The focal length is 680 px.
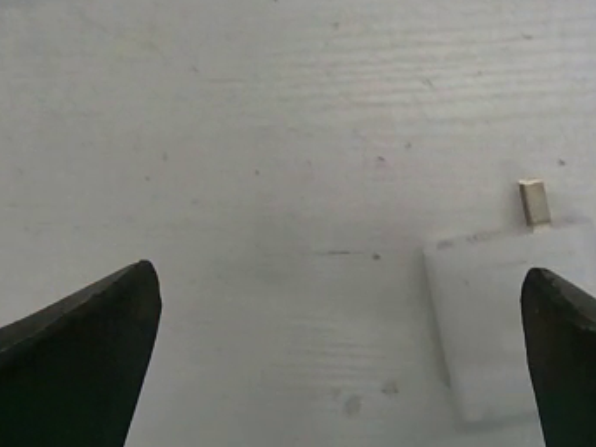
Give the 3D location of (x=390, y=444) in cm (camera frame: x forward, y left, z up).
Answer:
(24.9, -3.4, -8.1)

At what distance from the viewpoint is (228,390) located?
0.259 m

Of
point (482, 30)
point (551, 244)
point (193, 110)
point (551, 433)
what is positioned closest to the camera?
point (551, 433)

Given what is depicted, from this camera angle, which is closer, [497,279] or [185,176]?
[497,279]

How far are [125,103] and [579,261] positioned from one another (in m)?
0.169

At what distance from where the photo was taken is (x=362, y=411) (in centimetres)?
25.0

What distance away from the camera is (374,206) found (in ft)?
0.796

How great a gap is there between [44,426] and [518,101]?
18.4 cm

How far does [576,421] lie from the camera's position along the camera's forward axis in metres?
0.110

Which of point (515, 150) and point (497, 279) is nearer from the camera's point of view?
point (497, 279)

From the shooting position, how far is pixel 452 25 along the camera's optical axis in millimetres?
232

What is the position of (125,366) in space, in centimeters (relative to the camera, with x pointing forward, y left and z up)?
(13.6, 3.3, -2.7)

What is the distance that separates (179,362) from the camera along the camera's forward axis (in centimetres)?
26.2

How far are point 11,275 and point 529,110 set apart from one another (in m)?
0.203

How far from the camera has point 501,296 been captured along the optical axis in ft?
0.679

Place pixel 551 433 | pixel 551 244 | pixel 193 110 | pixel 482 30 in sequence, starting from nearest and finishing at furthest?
pixel 551 433 → pixel 551 244 → pixel 482 30 → pixel 193 110

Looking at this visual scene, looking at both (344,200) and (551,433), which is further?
(344,200)

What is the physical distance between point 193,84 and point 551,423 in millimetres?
177

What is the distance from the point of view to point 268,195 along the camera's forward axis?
0.250 metres

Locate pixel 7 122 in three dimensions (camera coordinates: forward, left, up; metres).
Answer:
(0.266, 0.109, 0.038)

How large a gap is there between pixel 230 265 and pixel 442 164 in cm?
8.5

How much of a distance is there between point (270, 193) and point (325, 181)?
0.068 feet

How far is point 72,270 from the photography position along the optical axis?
267 millimetres
